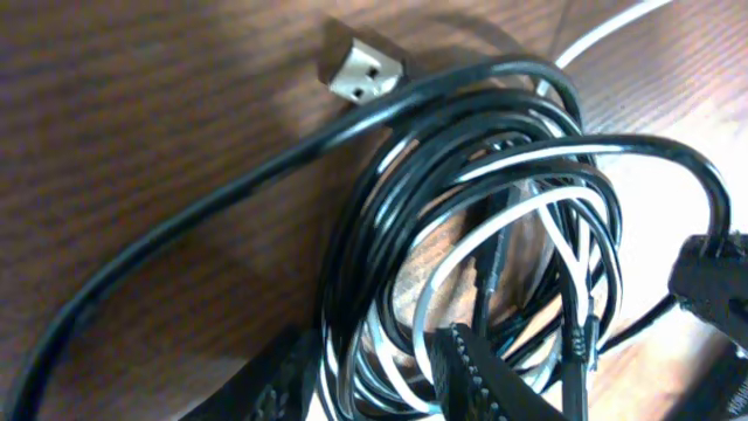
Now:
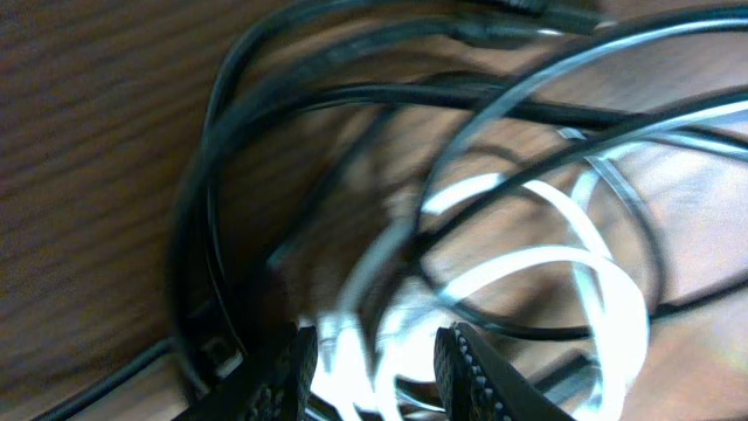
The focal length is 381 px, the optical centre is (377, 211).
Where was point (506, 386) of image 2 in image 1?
on the gripper
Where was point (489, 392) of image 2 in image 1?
on the gripper
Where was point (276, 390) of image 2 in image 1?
on the gripper
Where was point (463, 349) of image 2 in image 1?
on the gripper
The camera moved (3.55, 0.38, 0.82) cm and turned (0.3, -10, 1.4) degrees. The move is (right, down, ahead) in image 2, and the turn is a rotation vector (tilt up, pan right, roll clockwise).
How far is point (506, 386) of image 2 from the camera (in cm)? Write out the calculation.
Match in image 1: it moves with the camera, so can't triangulate
Depth: about 6.4 cm
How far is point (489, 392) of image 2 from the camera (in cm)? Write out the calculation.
Match in image 1: it moves with the camera, so can't triangulate
Depth: about 6.5 cm
